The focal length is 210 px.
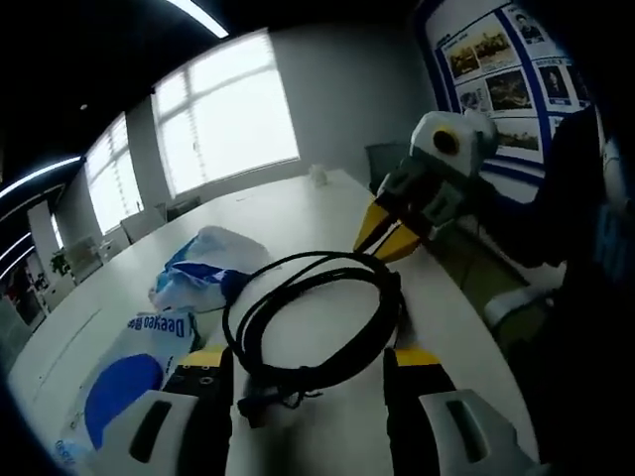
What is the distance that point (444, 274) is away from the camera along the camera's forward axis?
0.579 ft

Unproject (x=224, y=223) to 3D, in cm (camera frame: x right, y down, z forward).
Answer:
(-26.6, -8.4, 57.5)

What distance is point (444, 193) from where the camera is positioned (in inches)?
7.04

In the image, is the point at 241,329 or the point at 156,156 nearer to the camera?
the point at 241,329

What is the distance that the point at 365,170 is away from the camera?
80.86 inches

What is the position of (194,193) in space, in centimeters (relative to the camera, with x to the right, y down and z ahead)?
(-151.6, -73.6, 226.9)

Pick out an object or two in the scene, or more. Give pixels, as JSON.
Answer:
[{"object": "black cable", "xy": [313, 317]}]

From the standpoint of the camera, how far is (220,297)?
0.195 m

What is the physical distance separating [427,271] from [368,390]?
13.5cm

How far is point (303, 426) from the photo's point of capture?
0.280 feet

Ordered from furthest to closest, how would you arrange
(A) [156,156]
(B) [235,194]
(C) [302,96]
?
(A) [156,156], (C) [302,96], (B) [235,194]

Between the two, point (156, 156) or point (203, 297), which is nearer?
point (203, 297)

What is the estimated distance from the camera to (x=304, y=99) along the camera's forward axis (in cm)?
175.0

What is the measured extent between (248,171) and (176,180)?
110.5cm

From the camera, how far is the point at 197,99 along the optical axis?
174.0 cm

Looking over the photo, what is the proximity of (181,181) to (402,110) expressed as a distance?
2773mm

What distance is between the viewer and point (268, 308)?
7.22 inches

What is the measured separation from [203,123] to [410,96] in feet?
7.699
